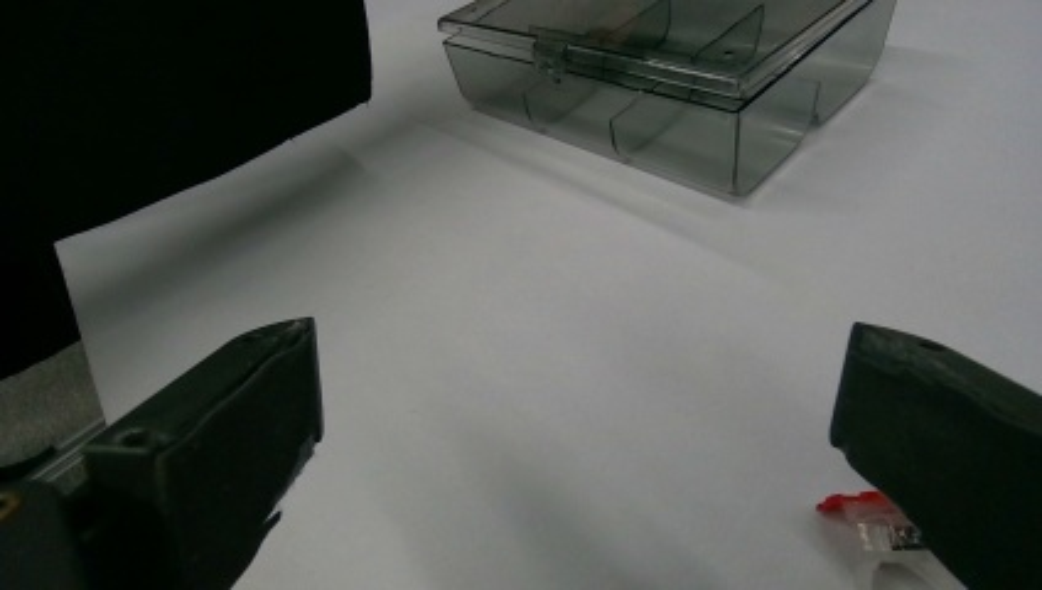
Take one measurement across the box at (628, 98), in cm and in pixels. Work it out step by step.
True size: about 20.0 cm
Endpoints: (468, 98), (846, 98)
Size in pixels = 846 - 468 = 378 px
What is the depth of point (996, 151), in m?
0.20
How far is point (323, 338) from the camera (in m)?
0.23
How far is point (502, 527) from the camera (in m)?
0.15
